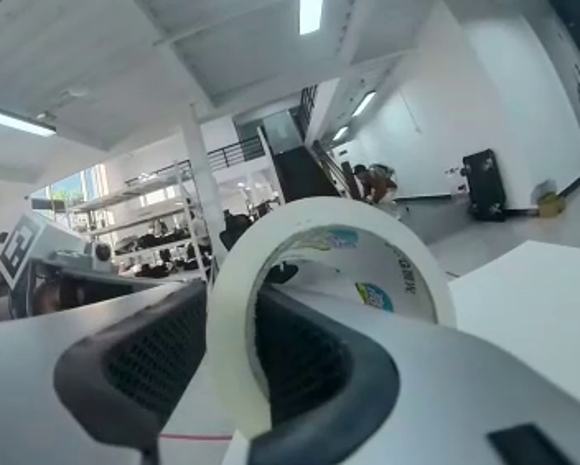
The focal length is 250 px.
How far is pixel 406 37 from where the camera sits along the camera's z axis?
2811 mm

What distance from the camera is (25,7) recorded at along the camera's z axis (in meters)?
0.57

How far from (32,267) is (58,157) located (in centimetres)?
436.2

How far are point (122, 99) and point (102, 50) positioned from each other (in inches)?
35.05

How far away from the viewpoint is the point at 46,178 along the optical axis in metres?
2.92

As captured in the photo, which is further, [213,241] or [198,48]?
[213,241]

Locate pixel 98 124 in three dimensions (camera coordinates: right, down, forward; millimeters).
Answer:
(-2485, -1298, 2395)

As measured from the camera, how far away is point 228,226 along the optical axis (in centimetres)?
264.4

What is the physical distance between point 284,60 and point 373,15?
47.82 inches

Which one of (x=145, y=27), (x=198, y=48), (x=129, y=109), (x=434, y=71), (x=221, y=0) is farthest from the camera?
(x=434, y=71)

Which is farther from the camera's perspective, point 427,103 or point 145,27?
point 427,103

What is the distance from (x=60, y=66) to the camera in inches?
48.50

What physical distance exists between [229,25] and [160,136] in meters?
1.98

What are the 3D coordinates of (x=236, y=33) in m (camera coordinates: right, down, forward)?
(-0.446, -1.875, 1.831)

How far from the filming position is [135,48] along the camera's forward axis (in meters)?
1.49

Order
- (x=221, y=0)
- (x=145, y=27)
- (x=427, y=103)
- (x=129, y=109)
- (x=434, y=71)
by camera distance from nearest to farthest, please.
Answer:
1. (x=145, y=27)
2. (x=221, y=0)
3. (x=129, y=109)
4. (x=434, y=71)
5. (x=427, y=103)

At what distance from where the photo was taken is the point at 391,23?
2.43 metres

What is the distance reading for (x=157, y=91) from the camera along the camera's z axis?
2269mm

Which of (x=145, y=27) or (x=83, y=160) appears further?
(x=83, y=160)

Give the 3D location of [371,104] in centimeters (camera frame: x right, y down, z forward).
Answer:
(177.0, -249.1, 462.9)

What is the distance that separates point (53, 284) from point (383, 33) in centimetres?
387.6

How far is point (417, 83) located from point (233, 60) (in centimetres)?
290.3

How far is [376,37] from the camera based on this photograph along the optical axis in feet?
8.65
